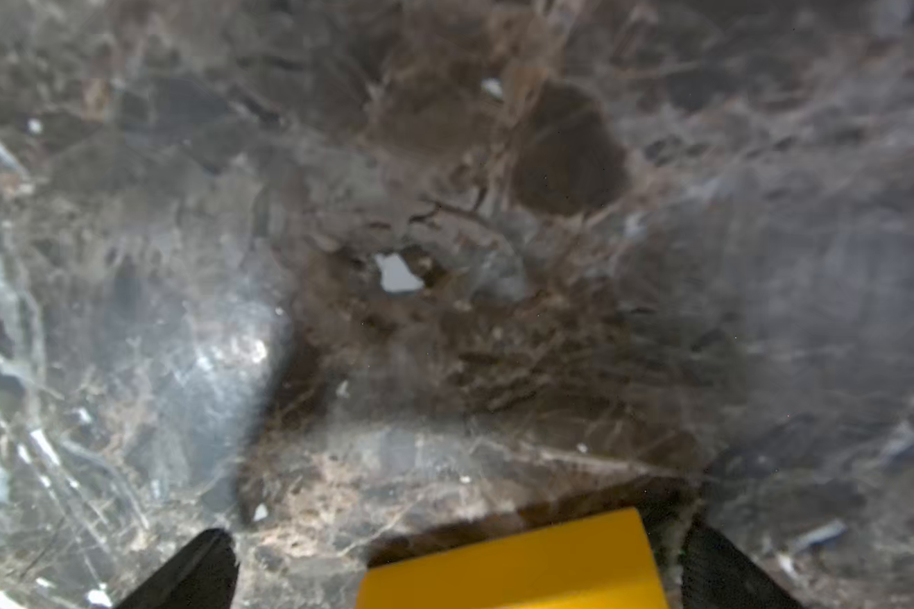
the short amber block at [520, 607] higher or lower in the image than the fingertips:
lower
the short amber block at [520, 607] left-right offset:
right: 1.2 cm
